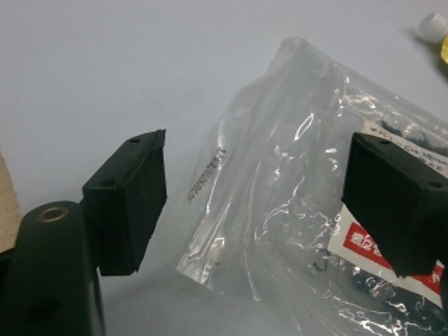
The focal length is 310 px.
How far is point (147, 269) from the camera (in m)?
0.130
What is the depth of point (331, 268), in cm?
14.3
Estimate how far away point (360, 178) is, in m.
0.100
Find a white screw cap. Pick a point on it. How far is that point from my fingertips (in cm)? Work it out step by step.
Where the fingertips would meet: at (249, 155), depth ≈ 10.8 cm
White screw cap: at (436, 25), depth ≈ 27.7 cm
Forward = object depth - fingertip depth = 27.7 - 10.8 = 16.9 cm
Right of the fingertips ≈ 17.9 cm
Down from the fingertips ≈ -12.6 cm
Distance = √(forward² + right² + down²) = √(16.9² + 17.9² + (-12.6)²) = 27.7 cm
